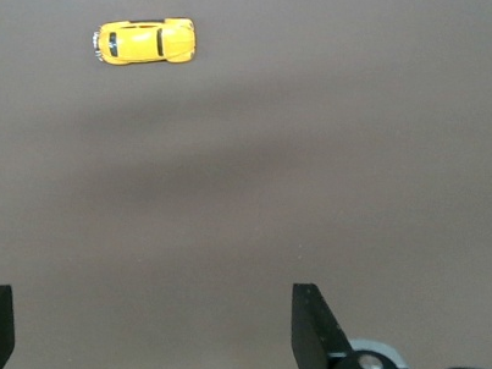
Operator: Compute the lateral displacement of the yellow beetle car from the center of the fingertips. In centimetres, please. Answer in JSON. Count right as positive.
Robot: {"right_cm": -5.3}
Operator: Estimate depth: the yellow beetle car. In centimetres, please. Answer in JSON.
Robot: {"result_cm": 50.2}
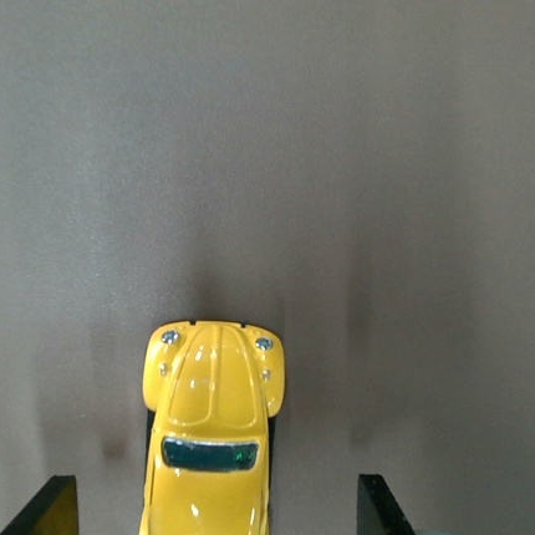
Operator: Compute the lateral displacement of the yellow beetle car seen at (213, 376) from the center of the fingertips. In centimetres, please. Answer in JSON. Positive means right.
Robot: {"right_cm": -0.1}
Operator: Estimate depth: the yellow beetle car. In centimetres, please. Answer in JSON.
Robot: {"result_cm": 15.5}
